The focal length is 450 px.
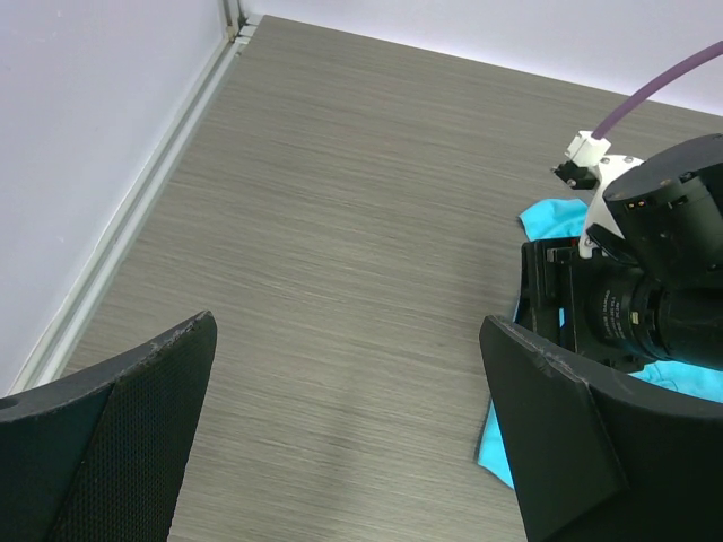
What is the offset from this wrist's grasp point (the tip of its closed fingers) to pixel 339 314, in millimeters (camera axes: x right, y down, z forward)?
(-20, 23, 301)

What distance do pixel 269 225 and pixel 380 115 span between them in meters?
0.221

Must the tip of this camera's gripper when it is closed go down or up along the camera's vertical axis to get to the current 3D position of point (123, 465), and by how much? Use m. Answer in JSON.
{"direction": "down", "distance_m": 0.021}

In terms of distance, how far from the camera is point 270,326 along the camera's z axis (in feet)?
1.441

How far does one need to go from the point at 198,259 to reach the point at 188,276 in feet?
0.071

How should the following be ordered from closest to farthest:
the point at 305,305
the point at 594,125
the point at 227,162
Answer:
the point at 305,305, the point at 227,162, the point at 594,125

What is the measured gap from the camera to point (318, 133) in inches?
22.19

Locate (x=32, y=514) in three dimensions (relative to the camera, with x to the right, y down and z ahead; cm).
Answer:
(-5.0, 3.6, 6.6)

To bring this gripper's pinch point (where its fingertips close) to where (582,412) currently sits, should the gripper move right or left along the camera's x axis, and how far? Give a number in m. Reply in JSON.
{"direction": "right", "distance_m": 0.047}

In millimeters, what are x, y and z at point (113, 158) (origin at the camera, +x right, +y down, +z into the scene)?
(-289, -134, 511)

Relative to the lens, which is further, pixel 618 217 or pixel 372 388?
pixel 372 388

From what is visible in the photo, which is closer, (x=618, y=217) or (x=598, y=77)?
(x=618, y=217)

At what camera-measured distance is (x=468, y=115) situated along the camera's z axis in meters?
0.600

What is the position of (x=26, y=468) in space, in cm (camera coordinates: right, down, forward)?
(-4.9, 2.8, 6.4)

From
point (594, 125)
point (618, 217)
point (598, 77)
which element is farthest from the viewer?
point (598, 77)

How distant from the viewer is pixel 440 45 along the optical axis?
0.666m

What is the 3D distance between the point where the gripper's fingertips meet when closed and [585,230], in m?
0.209

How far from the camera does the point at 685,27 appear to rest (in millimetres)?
577

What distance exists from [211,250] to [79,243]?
0.155 m

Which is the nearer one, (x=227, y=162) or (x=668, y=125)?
(x=227, y=162)

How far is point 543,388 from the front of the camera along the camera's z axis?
0.104 m

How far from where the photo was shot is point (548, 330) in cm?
31.1

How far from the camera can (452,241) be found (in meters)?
0.502

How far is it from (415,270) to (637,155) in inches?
14.43

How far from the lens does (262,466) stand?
0.379m

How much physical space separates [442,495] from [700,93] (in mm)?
672

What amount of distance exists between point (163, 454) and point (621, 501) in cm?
10.0
